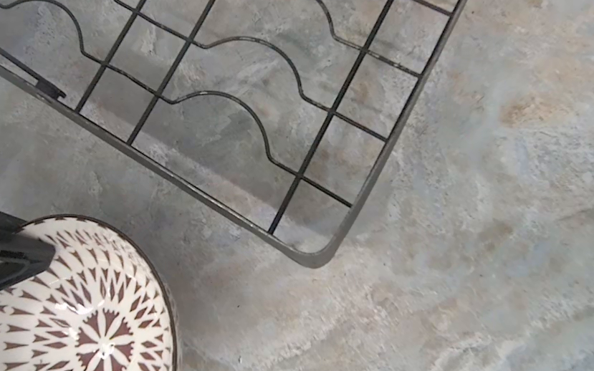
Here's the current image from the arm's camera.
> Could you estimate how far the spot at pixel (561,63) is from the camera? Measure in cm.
about 27.7 cm
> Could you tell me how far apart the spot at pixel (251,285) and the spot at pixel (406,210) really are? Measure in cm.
about 9.0 cm
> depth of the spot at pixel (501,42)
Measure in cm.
about 28.1 cm
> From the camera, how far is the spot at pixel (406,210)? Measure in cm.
about 26.3 cm
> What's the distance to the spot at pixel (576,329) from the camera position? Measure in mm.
about 247 mm
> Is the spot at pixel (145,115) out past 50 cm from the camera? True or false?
false
